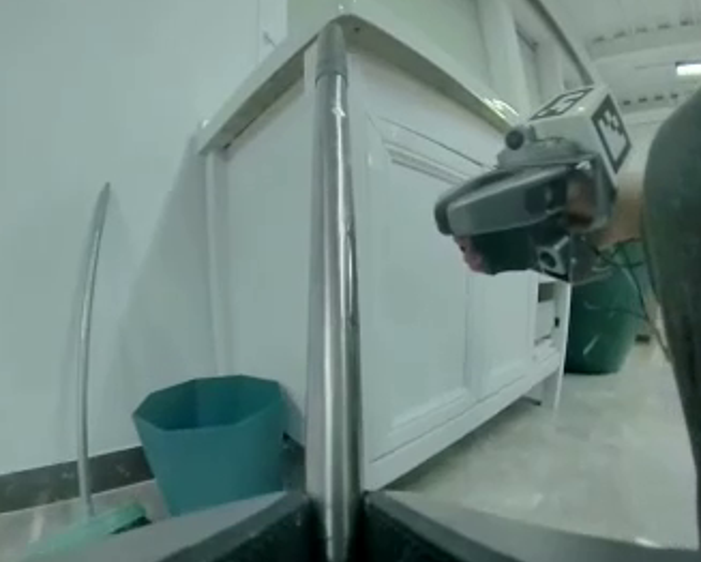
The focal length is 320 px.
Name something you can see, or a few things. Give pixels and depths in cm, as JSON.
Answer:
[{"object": "handle", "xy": [331, 297], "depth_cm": 11.1}]

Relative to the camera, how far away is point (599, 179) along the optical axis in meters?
0.215

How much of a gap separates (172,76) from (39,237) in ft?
1.578

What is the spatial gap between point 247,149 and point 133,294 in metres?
0.392

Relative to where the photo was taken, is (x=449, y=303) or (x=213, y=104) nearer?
(x=449, y=303)

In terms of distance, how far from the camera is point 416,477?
0.658 metres

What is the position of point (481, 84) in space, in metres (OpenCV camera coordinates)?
(0.229, -0.348, 0.519)

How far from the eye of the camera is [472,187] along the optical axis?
0.238m

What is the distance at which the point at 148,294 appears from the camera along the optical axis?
63.9cm

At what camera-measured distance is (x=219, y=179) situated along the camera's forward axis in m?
0.666

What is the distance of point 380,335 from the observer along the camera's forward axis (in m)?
0.403

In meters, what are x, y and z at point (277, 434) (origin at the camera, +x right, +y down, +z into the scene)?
(-0.103, 0.217, 0.418)

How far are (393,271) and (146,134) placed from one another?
647 millimetres

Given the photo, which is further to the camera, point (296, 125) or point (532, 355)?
point (532, 355)

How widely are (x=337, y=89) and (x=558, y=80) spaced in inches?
130.75

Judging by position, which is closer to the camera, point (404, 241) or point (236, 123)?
point (404, 241)

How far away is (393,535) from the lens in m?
0.074

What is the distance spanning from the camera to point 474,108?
21.21 inches
